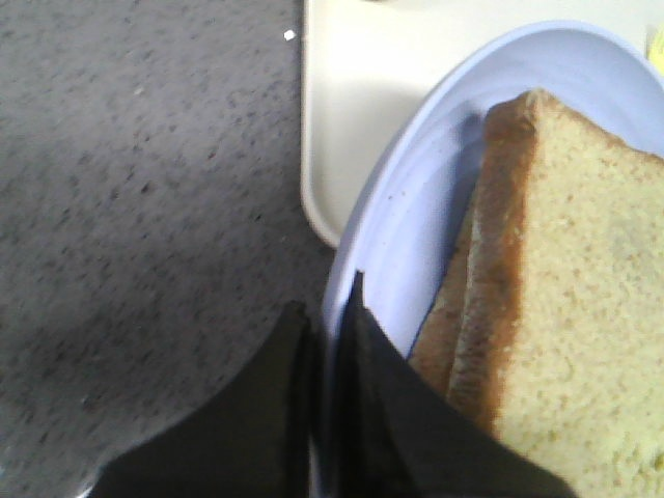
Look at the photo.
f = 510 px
[request] Please compute the straight-line distance between the round light-blue plate @ (436,208) and the spot at pixel (281,448). (in m) No need to be exact.
[reply] 0.12
[request] Which is the far one, the round light-blue plate @ (436,208) or the spot at pixel (53,160)?
[reply] spot at pixel (53,160)
[request] how far behind the spot at pixel (412,167), depth-wise, is the spot at pixel (73,55)? (in m) No need to be exact.
[reply] 0.06
[request] Tell me how far into the scene the spot at pixel (537,445) sits, measured from the camera. (in m) No need to be exact.
[reply] 0.14
[request] Estimate the camera's range to the spot at pixel (482,334). (in m) No need to be exact.
[reply] 0.15
[request] Does the spot at pixel (532,258) sit beyond the 0.2 m mark from the camera? Write 1 for yes and 0 for no.
[reply] 0
